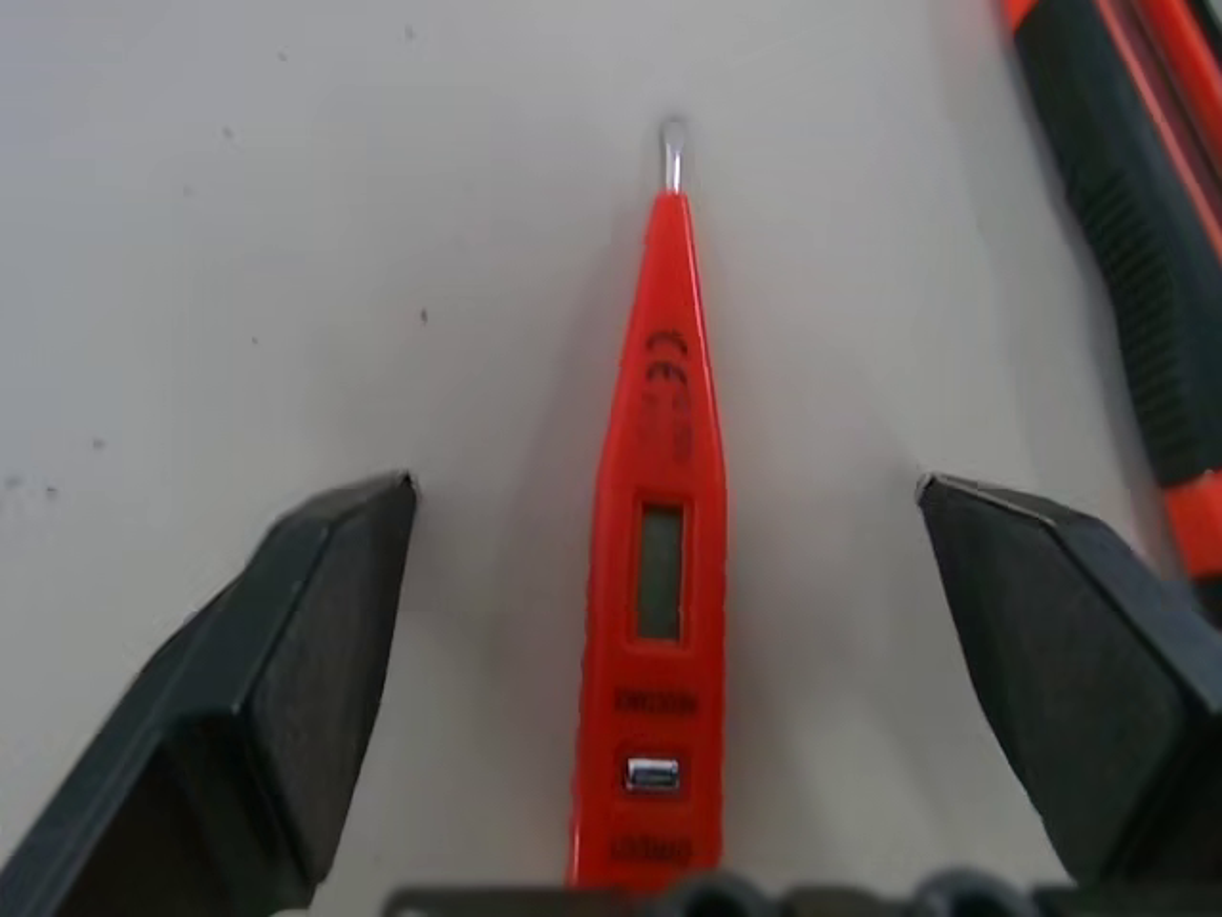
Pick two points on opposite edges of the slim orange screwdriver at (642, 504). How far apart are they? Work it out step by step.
Real size: about 1.6 cm
Edge pixels: (596, 502), (724, 509)
Size in pixels = sqrt((724 - 596)^2 + (509 - 502)^2) = 128 px
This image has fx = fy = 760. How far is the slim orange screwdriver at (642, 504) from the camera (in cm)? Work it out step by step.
Depth = focal length * real size / size in pixels = 760 * 1.6 / 128 = 9.5 cm
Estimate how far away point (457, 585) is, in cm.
9.6
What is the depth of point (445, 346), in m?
0.106
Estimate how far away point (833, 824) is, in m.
0.093
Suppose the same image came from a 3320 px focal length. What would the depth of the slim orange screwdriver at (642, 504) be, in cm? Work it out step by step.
Depth = focal length * real size / size in pixels = 3320 * 1.6 / 128 = 41.5 cm
